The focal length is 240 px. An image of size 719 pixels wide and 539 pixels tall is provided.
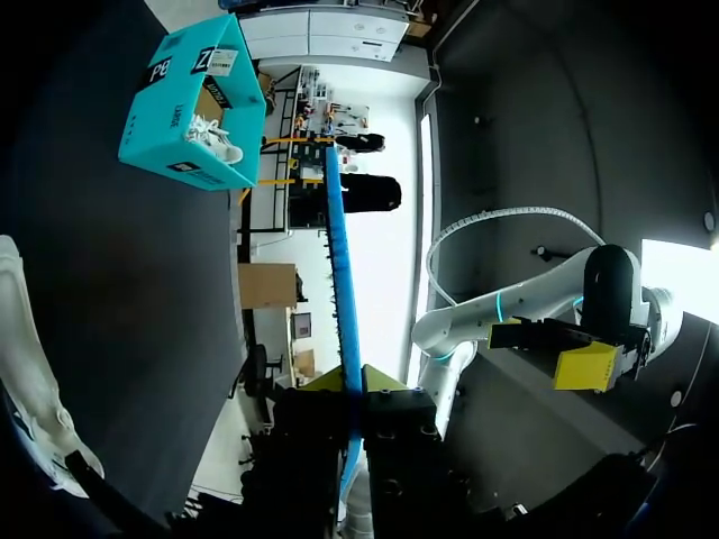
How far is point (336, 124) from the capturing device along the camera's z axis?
2901 mm

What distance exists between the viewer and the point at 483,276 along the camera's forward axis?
9.791ft

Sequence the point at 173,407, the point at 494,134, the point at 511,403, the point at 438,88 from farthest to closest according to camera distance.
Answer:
the point at 438,88 > the point at 494,134 > the point at 511,403 > the point at 173,407

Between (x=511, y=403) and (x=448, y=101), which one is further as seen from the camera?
(x=448, y=101)

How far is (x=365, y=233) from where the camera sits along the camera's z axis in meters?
3.233

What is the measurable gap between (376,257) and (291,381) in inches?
81.22

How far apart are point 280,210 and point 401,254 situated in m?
1.831

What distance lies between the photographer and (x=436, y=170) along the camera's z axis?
2.861m

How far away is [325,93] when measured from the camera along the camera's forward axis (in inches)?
104.29

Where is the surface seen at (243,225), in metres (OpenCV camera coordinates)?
(-1.579, -0.696, 2.980)

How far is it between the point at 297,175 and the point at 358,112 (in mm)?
1476

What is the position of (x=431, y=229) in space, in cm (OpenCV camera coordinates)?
(99.0, -60.3, 299.1)

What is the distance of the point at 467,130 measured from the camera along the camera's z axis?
9.295 ft

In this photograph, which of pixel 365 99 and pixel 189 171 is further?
pixel 365 99

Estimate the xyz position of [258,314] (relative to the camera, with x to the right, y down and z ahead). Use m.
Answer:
(-1.375, 0.557, 3.103)

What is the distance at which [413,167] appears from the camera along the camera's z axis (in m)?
3.243

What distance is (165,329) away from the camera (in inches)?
14.80

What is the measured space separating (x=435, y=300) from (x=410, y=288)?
47.4 centimetres

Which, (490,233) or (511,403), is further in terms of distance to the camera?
(490,233)

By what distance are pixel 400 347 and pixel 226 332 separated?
10.716ft

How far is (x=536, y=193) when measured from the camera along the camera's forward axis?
75.62 inches

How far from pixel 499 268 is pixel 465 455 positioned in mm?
3094

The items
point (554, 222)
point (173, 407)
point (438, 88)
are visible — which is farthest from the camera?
point (438, 88)
